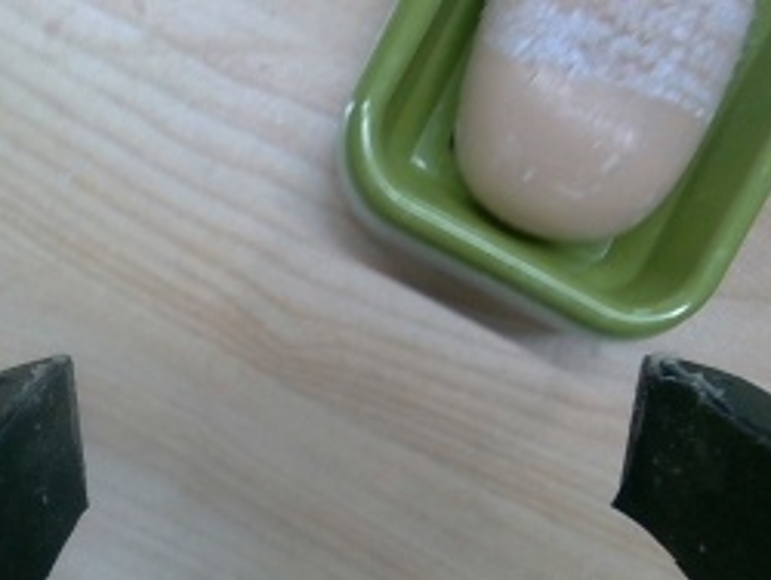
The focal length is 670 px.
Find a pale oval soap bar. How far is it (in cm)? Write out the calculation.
Location: (590, 124)
Edges: (457, 121), (710, 121)
Apparent size = 710 - 457 = 253 px
Physical size ≈ 5.4 cm
Distance from the camera = focal length · physical size / apparent size = 670 · 5.4 / 253 = 14.3 cm
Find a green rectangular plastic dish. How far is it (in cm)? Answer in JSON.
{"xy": [652, 279], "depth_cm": 15.9}
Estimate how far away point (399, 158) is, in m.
0.150
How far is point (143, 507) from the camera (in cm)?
19.0
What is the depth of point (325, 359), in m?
0.184
